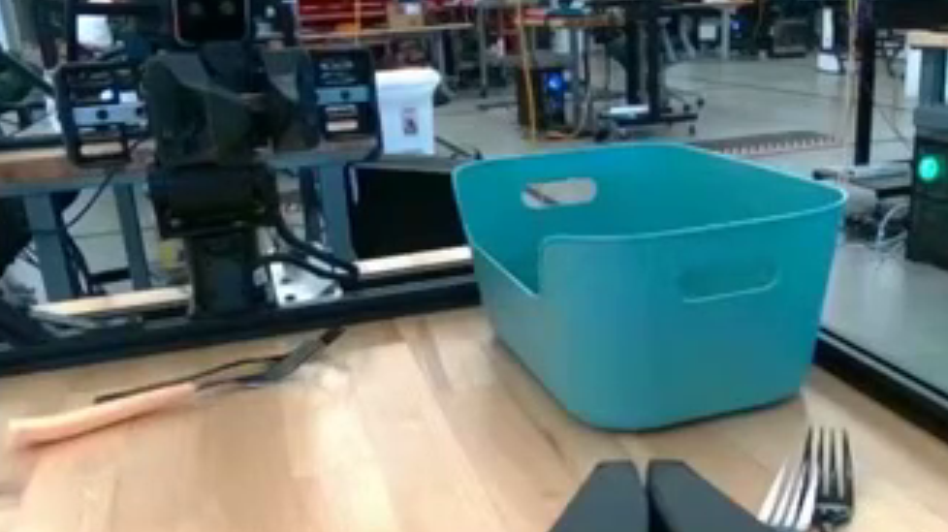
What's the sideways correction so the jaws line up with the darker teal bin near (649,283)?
Close to 1.7 in right.
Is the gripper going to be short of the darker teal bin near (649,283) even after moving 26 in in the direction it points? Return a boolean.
False
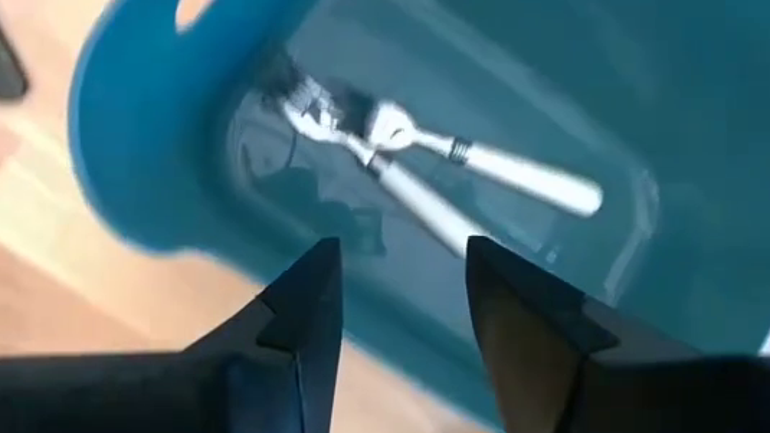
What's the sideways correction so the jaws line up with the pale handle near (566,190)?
Close to 4.2 in right.
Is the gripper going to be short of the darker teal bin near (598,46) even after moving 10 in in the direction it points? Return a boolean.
False
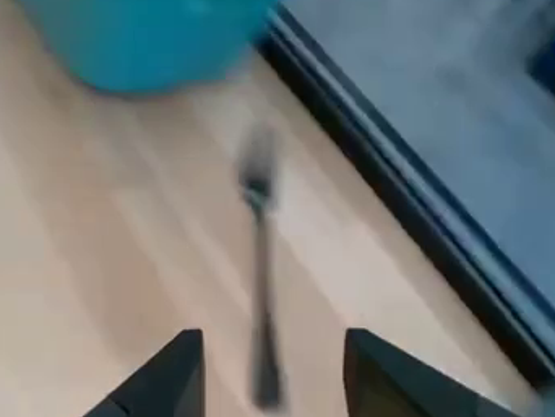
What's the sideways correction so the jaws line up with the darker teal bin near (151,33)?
Close to 2.2 in left.
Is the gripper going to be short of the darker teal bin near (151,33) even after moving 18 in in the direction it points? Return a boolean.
False
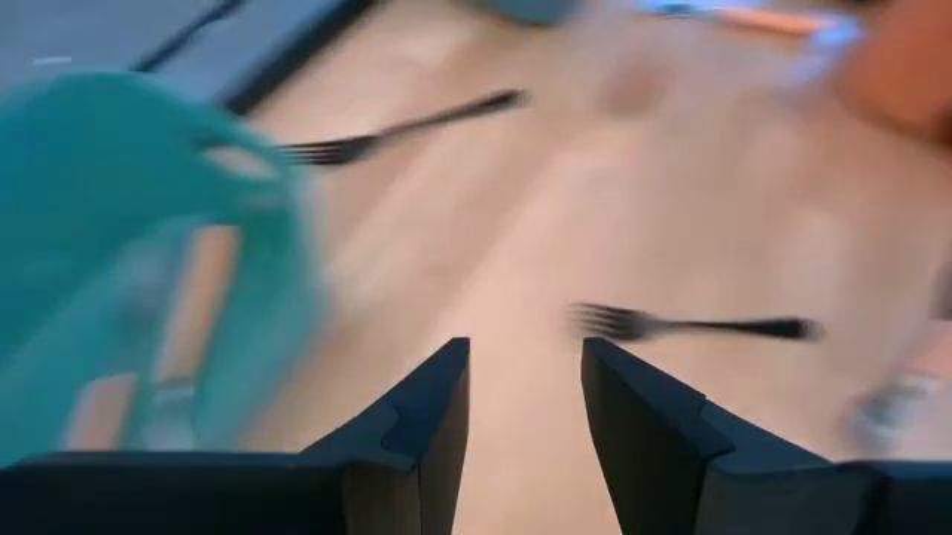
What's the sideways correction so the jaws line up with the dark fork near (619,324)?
Close to 3.4 in right.
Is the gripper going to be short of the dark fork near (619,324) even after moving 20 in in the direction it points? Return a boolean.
False
